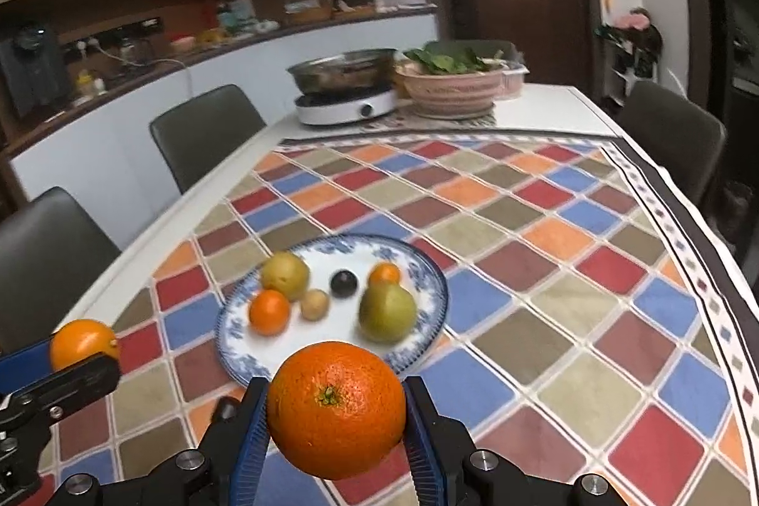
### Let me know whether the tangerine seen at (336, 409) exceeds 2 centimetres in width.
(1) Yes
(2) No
1

